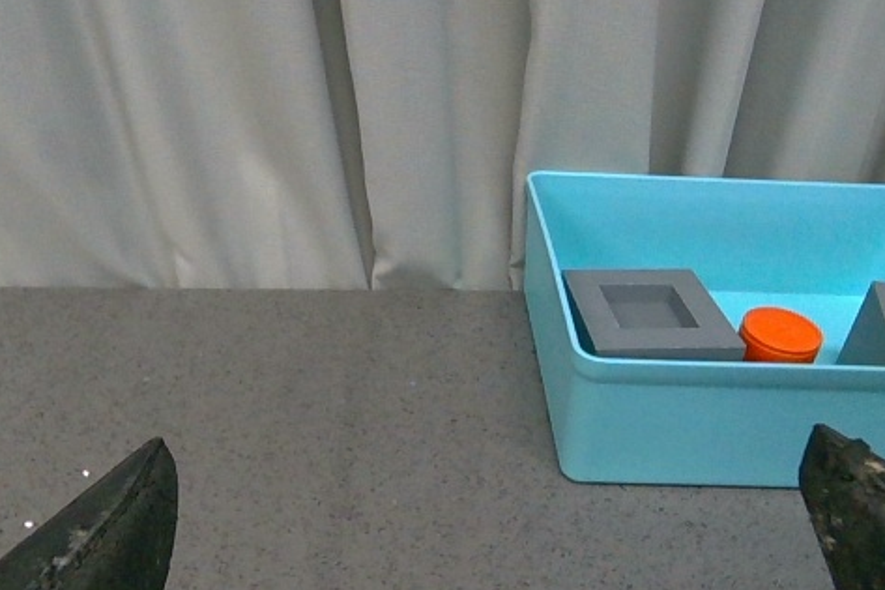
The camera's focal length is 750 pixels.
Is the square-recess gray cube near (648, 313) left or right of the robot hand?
Right.
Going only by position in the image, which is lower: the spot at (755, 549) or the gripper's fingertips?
The spot at (755, 549).
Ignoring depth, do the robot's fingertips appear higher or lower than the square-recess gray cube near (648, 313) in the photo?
Lower.
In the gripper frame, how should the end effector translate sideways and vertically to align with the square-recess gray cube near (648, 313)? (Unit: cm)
Right 14.3 centimetres / down 16.7 centimetres.
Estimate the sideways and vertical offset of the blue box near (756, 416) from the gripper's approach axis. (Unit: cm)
Right 18.1 centimetres / down 18.3 centimetres.
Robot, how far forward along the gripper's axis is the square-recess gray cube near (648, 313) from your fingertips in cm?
About 33.4 centimetres.
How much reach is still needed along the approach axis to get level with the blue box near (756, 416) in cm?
About 24.7 centimetres.
